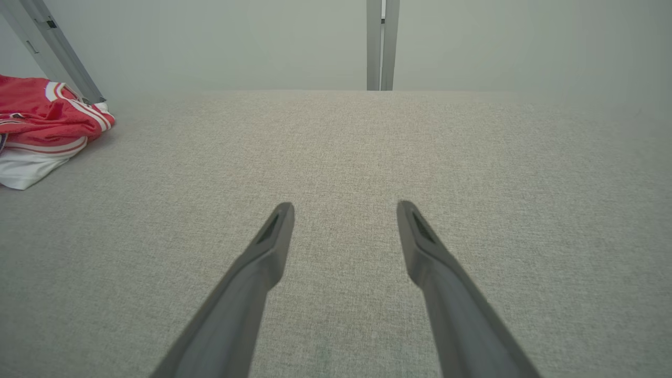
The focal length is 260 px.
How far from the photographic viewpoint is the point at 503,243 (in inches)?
8.21

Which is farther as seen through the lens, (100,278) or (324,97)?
(324,97)

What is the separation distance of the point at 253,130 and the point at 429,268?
32.8 cm

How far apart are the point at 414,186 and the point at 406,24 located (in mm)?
546

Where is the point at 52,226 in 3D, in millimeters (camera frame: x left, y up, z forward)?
(302, -41, 261)

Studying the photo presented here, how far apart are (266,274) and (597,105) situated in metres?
0.527

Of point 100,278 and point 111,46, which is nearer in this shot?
point 100,278

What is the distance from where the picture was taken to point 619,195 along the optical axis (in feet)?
0.768

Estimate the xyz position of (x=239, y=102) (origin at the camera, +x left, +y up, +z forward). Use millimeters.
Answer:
(162, 144, 436)

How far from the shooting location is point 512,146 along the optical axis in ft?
0.968

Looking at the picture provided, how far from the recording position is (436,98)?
0.407 metres

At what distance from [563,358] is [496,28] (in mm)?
685

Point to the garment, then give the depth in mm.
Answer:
[48, 130], 308 mm

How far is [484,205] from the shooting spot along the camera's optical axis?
23.4cm

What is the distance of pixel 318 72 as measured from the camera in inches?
28.88

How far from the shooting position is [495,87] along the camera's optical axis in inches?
26.58

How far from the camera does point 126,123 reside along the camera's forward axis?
40.9 cm

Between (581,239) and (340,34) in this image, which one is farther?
(340,34)
